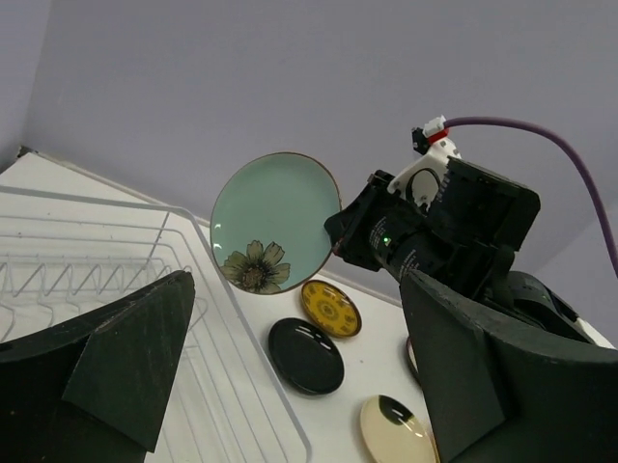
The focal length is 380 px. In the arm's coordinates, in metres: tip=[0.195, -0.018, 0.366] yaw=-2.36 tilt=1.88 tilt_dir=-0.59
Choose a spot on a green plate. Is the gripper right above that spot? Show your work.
Green plate: at (268, 238)
Where the gripper would land: below the image
Offset right in the image ≈ 0.043 m
Offset up in the image ≈ 0.316 m
Image right, in the arm's axes = (cos(yaw), sin(yaw)) = (cos(-2.36), sin(-2.36)) = (-0.710, -0.704)
Image up, in the arm's axes = (-sin(yaw), cos(yaw)) = (0.704, -0.710)
Move = offset right × image right + offset up × image up = 0.043 × (-0.710, -0.704) + 0.316 × (0.704, -0.710) = (0.192, -0.255) m
Goal = tip + move = (0.195, -0.018) + (0.192, -0.255) = (0.387, -0.273) m
Distance to move = √(0.192² + (-0.255)²) = 0.319 m
Lined up (within 0.02 m)? 0.319 ≥ 0.02, so no
